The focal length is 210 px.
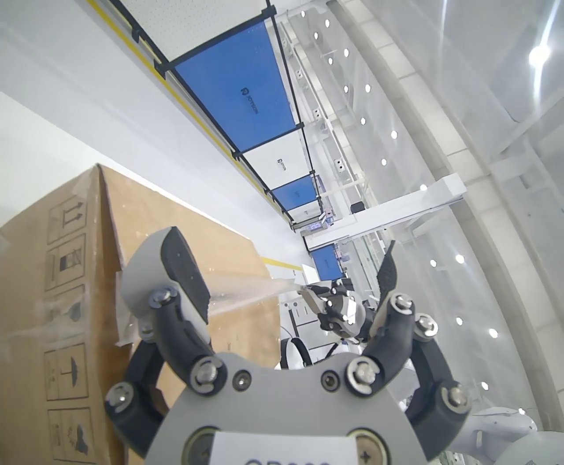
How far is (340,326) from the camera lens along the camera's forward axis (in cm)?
34.2

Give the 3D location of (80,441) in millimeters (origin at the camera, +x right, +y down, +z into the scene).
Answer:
(-120, 122, 106)

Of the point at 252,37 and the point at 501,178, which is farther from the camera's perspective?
the point at 501,178

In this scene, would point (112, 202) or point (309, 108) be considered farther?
point (309, 108)

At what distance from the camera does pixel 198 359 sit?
0.213 ft

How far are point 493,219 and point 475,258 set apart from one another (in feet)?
3.43

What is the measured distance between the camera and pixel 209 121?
2.63 m

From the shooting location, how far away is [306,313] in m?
3.22

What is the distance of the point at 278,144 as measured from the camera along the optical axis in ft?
10.95

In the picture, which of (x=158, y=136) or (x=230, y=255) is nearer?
(x=230, y=255)

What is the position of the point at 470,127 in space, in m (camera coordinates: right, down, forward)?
(3.873, -2.217, 4.150)

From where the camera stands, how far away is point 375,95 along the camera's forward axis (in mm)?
5662

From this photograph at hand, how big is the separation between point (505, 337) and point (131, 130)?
278.07 inches

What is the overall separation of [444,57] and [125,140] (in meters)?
5.89

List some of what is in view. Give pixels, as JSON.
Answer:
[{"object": "taut tape", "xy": [246, 292]}]

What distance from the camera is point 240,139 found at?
3009 millimetres

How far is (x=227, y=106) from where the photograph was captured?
2.46m

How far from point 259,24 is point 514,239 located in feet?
18.45
